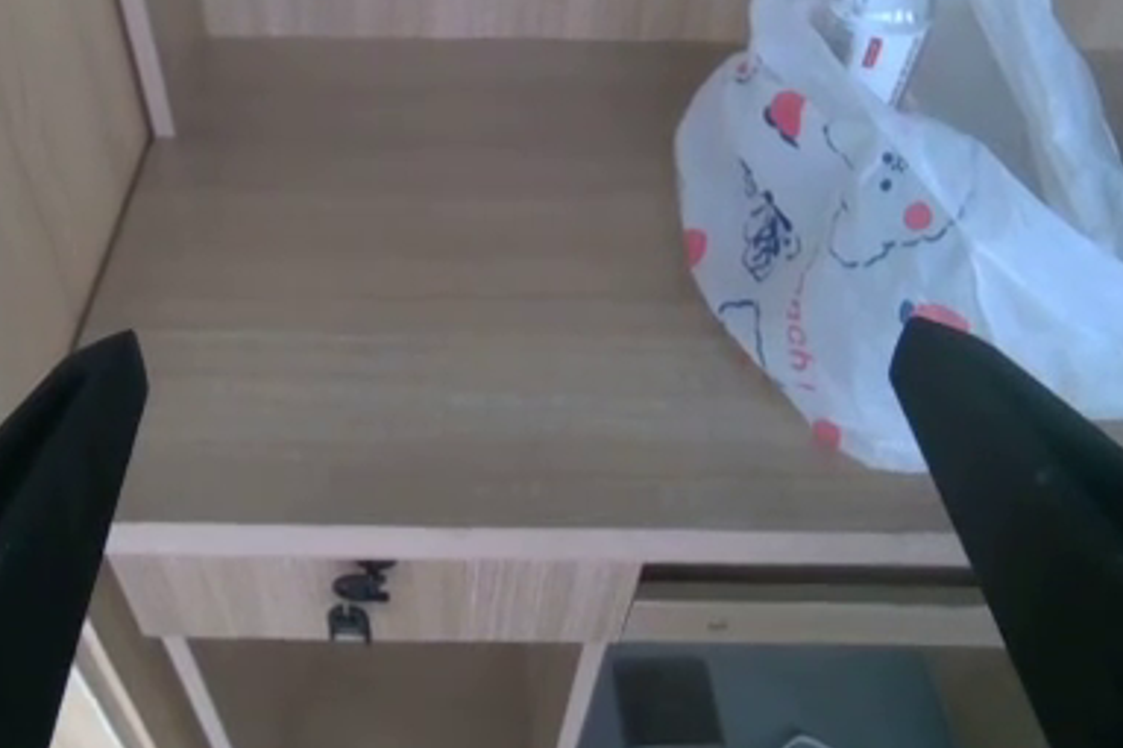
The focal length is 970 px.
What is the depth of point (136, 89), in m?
0.622
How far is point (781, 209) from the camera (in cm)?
46.8
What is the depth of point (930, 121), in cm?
39.6
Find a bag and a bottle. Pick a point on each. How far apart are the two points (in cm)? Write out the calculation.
Bag: at (866, 224), depth ~ 41.0 cm
Bottle: at (878, 10), depth ~ 48.8 cm
Offset in the image plane ~ 13.2 cm
Depth offset = 48.8 - 41.0 = 7.8 cm
Total distance = sqrt(offset in the image plane**2 + depth offset**2) = sqrt(13.2**2 + 7.8**2) = 15.3 cm
